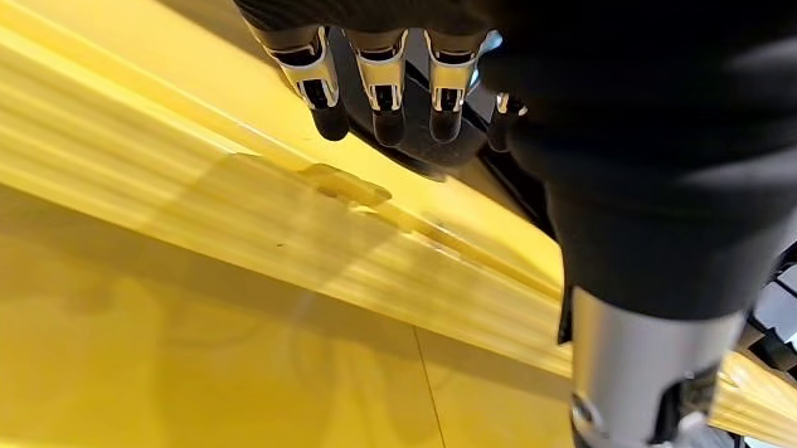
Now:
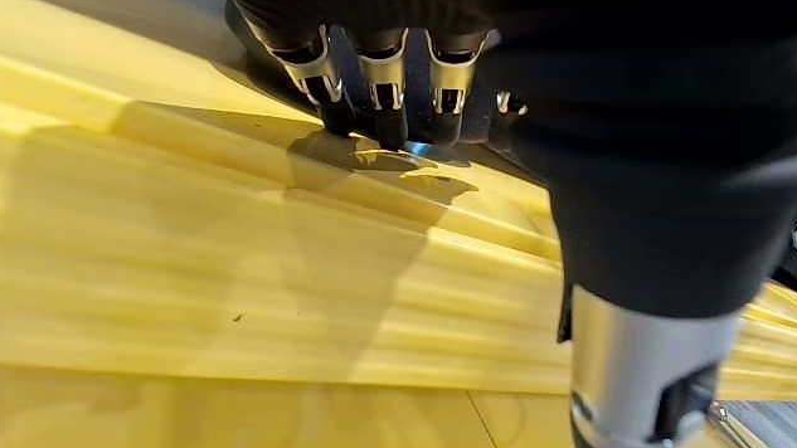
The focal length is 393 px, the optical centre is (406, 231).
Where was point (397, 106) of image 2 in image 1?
on the gripper
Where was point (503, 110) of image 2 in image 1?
on the gripper
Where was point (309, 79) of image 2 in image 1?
on the gripper
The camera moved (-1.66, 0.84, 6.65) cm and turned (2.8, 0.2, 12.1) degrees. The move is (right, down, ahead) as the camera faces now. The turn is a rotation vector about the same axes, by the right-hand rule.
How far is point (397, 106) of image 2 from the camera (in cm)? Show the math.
Same point in image 1: it moves with the camera, so can't triangulate
Estimated depth ≈ 17.4 cm
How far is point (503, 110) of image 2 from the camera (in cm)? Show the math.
Same point in image 1: it moves with the camera, so can't triangulate
Estimated depth ≈ 17.2 cm
